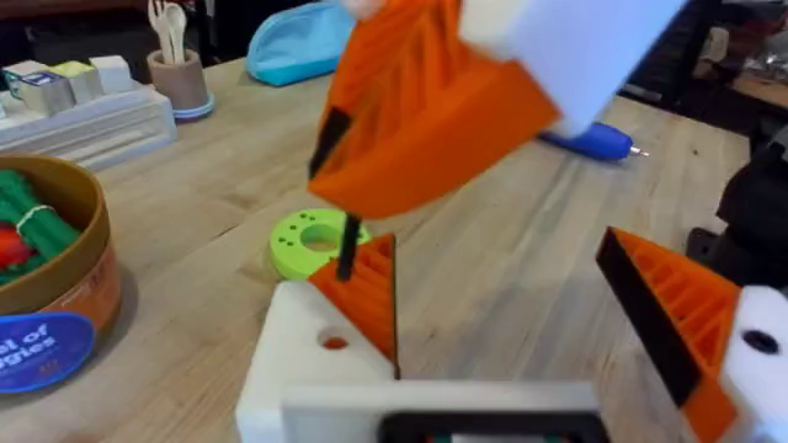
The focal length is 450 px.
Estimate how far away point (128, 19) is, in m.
2.90
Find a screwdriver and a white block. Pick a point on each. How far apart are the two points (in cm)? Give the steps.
Screwdriver: pixel (603, 143), depth ~ 59.6 cm
White block: pixel (111, 65), depth ~ 47.0 cm
Gap across the image ~ 58.0 cm
Depth gap = 59.6 - 47.0 = 12.6 cm
Straight-line distance = sqrt(gap across the image**2 + depth gap**2) = sqrt(58.0**2 + 12.6**2) = 59.4 cm
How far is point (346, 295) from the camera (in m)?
0.17
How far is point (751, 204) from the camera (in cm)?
33.8
